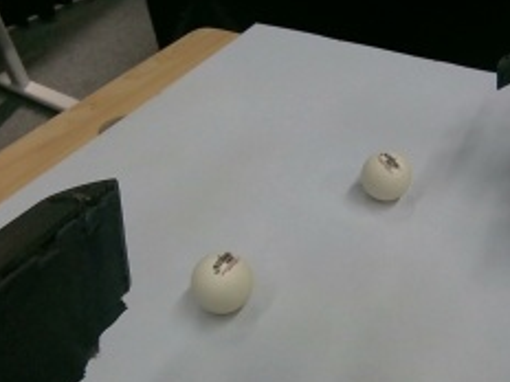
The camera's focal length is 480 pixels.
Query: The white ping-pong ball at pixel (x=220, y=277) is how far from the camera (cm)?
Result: 29.6 centimeters
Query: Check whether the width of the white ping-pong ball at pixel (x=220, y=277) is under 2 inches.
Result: Yes
